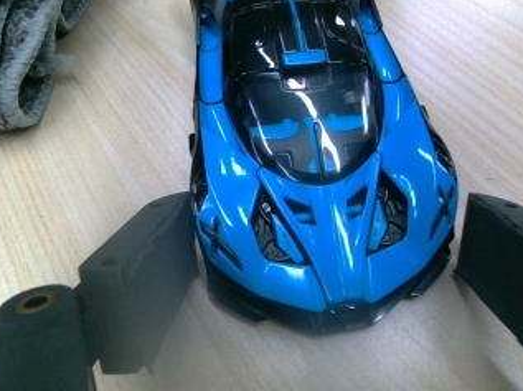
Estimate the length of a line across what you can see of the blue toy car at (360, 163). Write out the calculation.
Real span ≈ 6.6 cm
Endpoints: (192, 163), (452, 163)
Span in pixels = 452 - 192 = 260 px
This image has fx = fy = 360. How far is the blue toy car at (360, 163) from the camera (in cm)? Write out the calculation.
Distance from the camera = focal length * real span / span in pixels = 360 * 6.6 / 260 = 9.1 cm
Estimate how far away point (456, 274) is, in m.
0.100
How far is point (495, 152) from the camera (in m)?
0.121
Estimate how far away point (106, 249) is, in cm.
6.3
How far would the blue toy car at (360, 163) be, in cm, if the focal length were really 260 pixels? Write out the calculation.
Distance from the camera = focal length * real span / span in pixels = 260 * 6.6 / 260 = 6.6 cm
